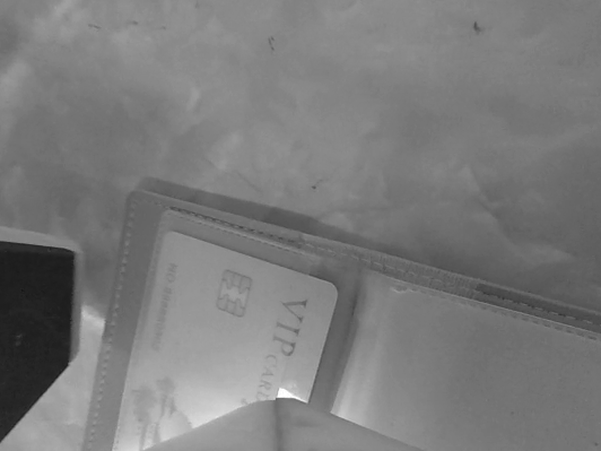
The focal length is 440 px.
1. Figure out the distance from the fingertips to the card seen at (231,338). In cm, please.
4.0 cm.
